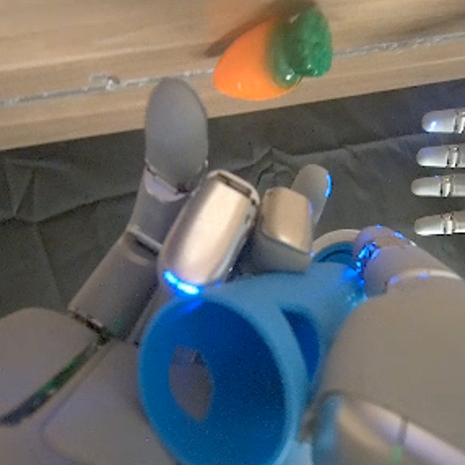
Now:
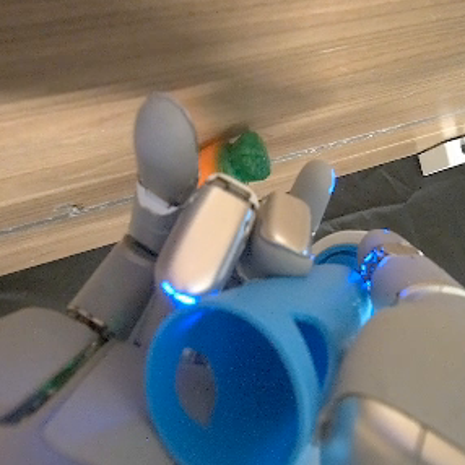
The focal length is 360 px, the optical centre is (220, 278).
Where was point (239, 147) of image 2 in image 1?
[297, 29]
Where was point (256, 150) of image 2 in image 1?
[317, 36]
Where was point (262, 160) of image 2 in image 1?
[323, 51]
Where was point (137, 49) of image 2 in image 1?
out of view
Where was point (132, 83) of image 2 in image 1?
out of view
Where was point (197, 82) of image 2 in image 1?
out of view
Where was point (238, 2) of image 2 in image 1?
out of view
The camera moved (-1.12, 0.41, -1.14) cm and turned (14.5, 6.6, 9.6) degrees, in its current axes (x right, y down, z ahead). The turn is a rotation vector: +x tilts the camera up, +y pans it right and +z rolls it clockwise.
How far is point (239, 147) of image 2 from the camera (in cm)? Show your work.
In image 1: (297, 29)
Lens distortion: small, but non-square pixels can throw off triangulation
Estimated depth ≈ 22.8 cm
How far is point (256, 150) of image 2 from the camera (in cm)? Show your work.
In image 1: (317, 36)
Lens distortion: small, but non-square pixels can throw off triangulation
Estimated depth ≈ 23.1 cm
